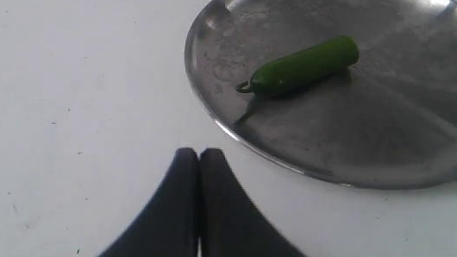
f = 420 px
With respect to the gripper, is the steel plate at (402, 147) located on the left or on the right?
Should be right.
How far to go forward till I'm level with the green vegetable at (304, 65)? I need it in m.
Approx. 0.188 meters.
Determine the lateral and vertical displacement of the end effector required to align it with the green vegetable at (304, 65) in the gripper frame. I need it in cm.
The gripper should go 7.9 centimeters to the right and 3.5 centimeters down.
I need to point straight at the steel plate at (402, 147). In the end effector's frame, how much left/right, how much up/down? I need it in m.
Aligning the claw with the steel plate at (402, 147) in gripper coordinates takes 0.132 meters to the right and 0.073 meters down.
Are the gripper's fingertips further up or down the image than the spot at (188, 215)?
The gripper's fingertips are further up in the image.
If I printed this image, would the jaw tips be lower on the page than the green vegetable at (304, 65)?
Yes.
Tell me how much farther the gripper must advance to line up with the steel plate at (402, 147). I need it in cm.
Looks like 13.9 centimeters.
